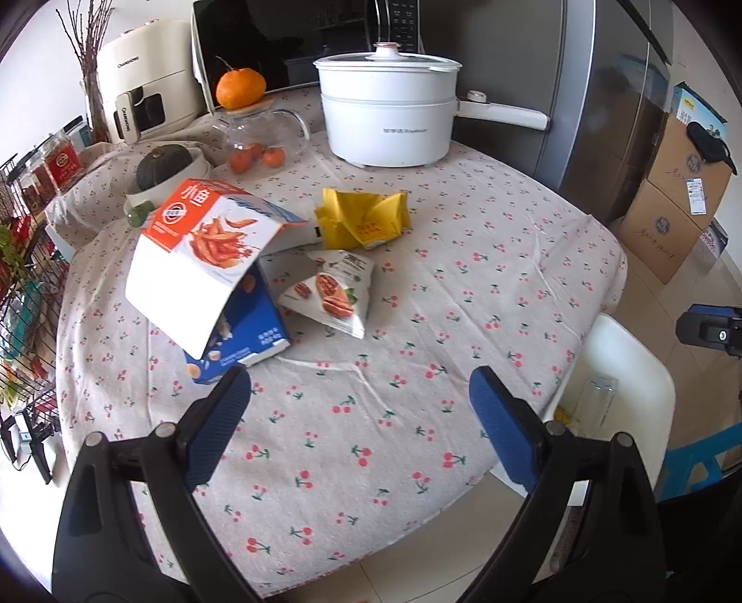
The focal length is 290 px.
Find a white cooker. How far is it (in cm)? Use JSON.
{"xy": [390, 105], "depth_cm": 32.3}
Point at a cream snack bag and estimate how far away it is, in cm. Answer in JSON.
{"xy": [333, 296], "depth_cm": 24.1}
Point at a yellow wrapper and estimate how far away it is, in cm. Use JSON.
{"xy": [351, 221], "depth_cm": 28.1}
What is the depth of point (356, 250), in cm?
30.9
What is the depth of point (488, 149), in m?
0.62
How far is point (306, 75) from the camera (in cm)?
43.4
